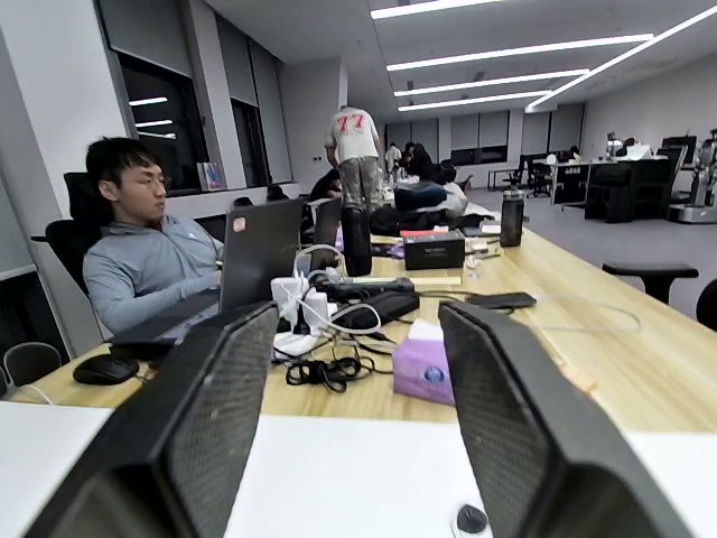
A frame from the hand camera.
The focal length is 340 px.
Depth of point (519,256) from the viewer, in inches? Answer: Approx. 42.2 inches
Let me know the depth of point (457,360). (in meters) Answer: Approx. 0.087 meters
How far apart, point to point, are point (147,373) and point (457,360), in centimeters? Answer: Approx. 62.4 centimeters
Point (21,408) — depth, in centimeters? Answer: Approx. 48.6 centimeters
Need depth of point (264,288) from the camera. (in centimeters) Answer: Approx. 72.6 centimeters
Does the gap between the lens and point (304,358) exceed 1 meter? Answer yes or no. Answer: No
